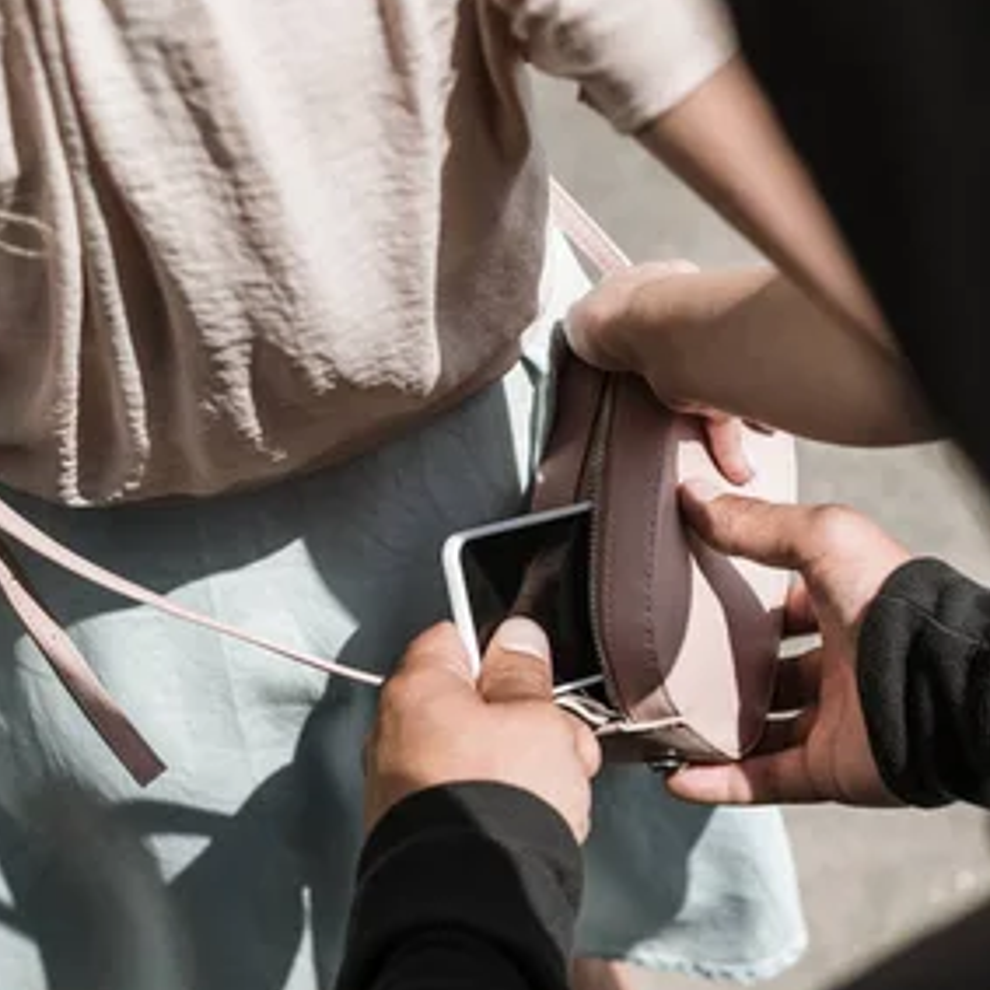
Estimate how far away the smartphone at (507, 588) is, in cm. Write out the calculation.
Edges: (562, 507), (562, 699)
Real size parallel to the image plane ≈ 9.3 cm
Apparent size = 699 - 507 = 192 px
Focal length ≈ 2560 px
Depth = focal length · real size / apparent size = 2560 · 9.3 / 192 = 124.0 cm
